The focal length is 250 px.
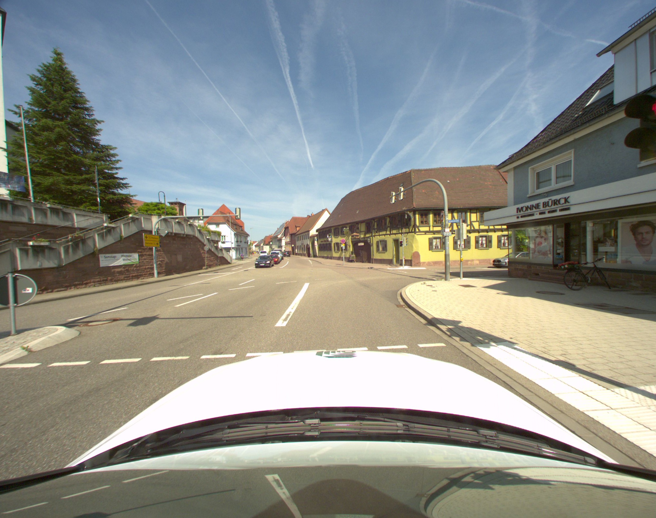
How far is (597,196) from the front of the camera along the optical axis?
838 cm

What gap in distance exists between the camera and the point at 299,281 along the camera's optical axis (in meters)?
15.2

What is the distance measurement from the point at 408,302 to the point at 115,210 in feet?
93.0

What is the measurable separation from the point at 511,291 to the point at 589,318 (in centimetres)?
400

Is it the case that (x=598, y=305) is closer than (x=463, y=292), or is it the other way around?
(x=598, y=305)

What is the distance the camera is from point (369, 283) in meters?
13.7

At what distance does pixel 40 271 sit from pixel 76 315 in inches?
361

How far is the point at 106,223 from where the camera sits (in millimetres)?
19560

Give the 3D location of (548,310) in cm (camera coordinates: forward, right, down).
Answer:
(596, 523, 127)

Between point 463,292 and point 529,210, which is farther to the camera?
point 529,210

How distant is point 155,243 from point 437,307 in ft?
73.8

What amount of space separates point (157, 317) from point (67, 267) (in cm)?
1256

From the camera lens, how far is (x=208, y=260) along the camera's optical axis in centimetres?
3268

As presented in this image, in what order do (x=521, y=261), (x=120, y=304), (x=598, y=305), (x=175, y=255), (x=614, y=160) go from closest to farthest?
(x=614, y=160) < (x=598, y=305) < (x=120, y=304) < (x=521, y=261) < (x=175, y=255)

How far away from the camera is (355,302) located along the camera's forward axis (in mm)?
8320

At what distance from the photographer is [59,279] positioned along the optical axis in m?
13.3

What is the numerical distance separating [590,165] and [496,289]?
7626 mm

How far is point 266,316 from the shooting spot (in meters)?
6.54

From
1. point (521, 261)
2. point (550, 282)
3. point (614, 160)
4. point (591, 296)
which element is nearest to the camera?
point (614, 160)

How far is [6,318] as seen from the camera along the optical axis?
23.9 feet

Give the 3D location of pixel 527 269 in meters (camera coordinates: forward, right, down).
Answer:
(12.91, 10.23, 0.64)

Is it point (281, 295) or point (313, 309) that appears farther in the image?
point (281, 295)

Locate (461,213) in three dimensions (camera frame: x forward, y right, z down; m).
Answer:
(27.92, 14.69, -4.96)
